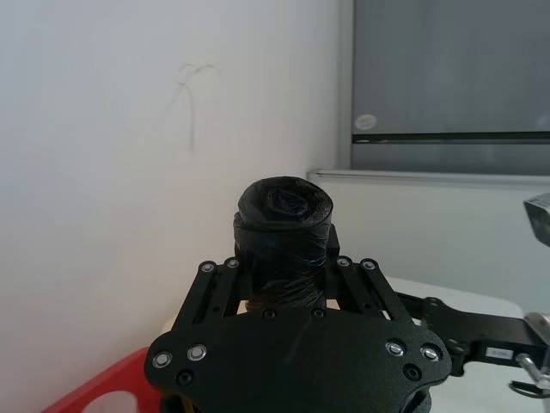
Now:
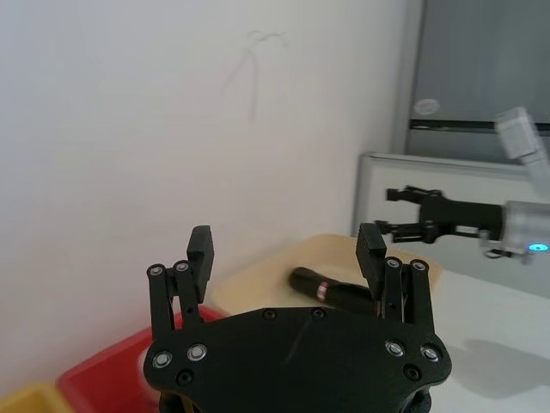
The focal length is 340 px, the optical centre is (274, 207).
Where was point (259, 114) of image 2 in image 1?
[198, 144]
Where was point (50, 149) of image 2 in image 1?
out of view
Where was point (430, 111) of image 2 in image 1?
[369, 126]
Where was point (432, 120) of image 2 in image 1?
[373, 134]
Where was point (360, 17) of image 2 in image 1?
[295, 43]
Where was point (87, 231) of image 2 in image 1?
[16, 283]
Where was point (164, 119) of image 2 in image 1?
[96, 159]
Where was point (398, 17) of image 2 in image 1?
[332, 40]
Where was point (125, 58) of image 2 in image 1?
[47, 103]
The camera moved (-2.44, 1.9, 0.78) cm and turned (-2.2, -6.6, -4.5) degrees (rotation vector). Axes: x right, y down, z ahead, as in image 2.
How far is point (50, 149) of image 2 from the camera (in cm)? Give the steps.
Match in image 1: out of view, so can't triangulate
Depth ≈ 31.5 cm
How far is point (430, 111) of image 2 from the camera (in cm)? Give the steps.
Match in image 1: (369, 126)
Lens distortion: small
Corrected for the turn = (369, 126) rotated by (2.2, 6.6, 4.5) degrees = (421, 118)
Shift in x = 421 − 430 = -9 px, too small to triangulate
Depth ≈ 102.4 cm
